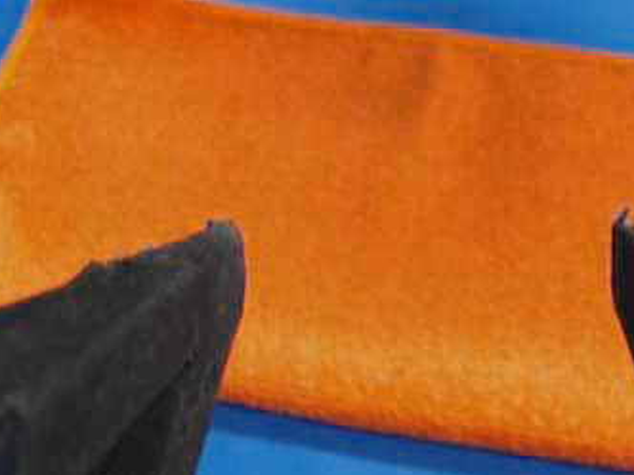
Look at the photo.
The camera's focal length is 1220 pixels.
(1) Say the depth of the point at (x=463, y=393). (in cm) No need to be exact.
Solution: 34
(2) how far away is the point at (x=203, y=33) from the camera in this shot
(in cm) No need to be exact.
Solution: 44
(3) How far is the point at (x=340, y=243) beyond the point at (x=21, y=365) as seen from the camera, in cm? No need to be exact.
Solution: 27
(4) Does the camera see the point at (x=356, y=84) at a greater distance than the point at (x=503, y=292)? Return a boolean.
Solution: True
